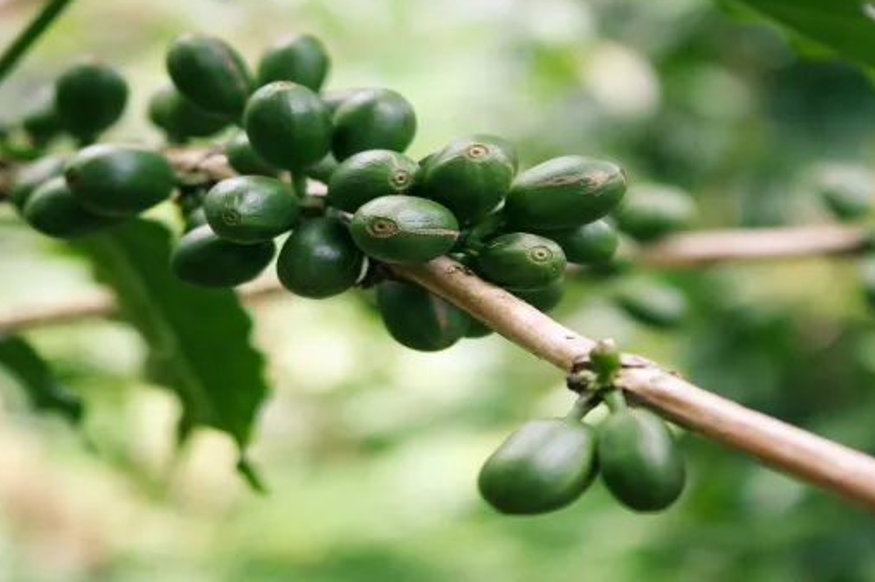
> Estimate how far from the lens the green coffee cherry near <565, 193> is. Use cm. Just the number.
23.6
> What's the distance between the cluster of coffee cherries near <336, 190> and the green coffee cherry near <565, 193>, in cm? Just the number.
2.9
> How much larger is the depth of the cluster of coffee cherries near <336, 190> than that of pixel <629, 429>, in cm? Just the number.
3.2
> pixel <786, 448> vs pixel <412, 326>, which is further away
pixel <412, 326>
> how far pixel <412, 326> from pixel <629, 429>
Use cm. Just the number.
3.6
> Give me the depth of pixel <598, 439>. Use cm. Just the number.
21.5
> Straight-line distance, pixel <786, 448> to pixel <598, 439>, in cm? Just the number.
2.9
